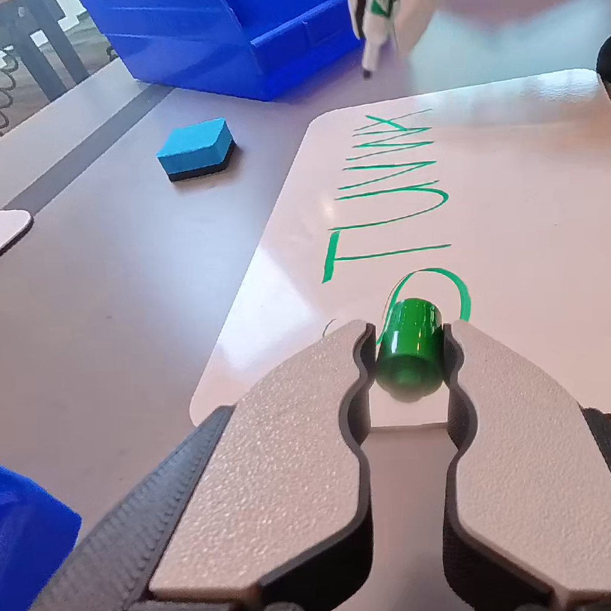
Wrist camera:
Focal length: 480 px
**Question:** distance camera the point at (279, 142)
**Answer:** 42.8 cm

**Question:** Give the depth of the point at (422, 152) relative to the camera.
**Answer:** 34.4 cm

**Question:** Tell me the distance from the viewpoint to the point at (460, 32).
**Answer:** 50.1 cm

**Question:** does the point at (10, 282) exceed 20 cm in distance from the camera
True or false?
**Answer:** true

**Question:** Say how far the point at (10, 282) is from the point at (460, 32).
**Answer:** 45.6 cm

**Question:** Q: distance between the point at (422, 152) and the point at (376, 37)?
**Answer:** 7.7 cm

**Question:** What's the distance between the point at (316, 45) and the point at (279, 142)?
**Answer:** 14.8 cm

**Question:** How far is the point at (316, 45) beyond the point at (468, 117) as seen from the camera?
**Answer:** 15.1 cm

